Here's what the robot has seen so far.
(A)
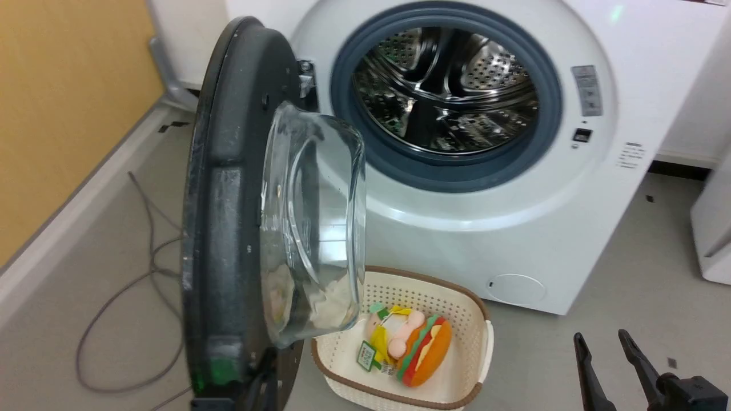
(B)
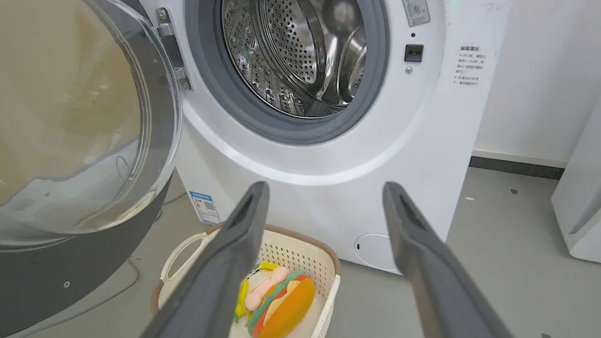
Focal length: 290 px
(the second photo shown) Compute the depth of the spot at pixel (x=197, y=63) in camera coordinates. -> I'd estimate 52.5 centimeters.
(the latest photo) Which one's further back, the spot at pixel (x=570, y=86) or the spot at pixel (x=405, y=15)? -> It would be the spot at pixel (x=570, y=86).
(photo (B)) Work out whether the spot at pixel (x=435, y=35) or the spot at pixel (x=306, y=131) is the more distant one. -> The spot at pixel (x=306, y=131) is further away.
